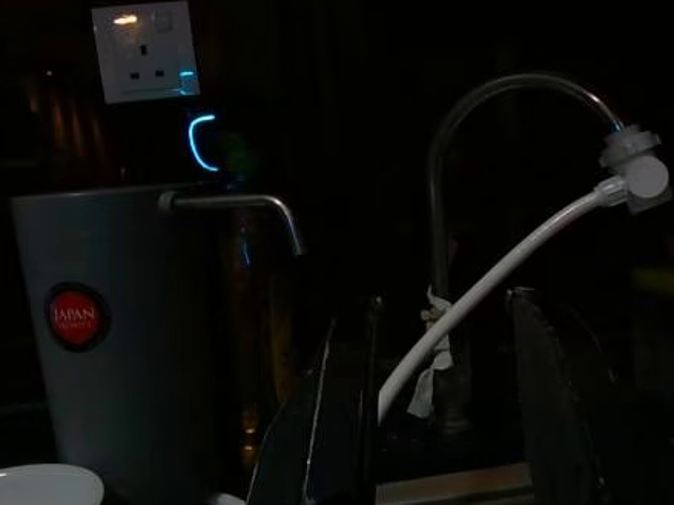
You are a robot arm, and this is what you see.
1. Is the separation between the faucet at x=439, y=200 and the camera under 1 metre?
yep
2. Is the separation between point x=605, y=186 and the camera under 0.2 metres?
nope
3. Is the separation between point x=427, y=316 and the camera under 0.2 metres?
nope
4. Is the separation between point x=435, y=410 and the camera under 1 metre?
yep
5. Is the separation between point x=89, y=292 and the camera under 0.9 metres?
yep
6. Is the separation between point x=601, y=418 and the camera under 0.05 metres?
nope
